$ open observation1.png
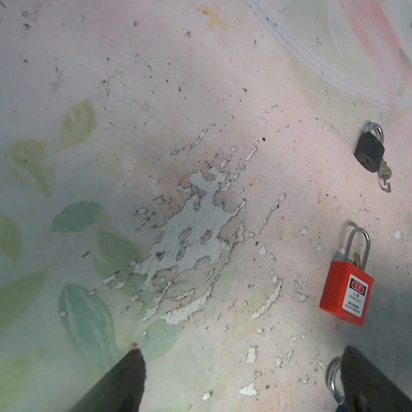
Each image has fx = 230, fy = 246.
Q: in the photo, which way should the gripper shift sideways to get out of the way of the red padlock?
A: Left.
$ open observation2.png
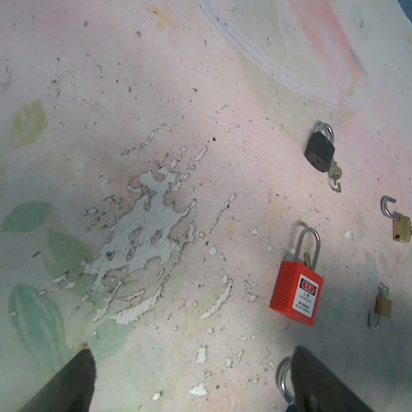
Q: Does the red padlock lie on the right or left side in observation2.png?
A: Right.
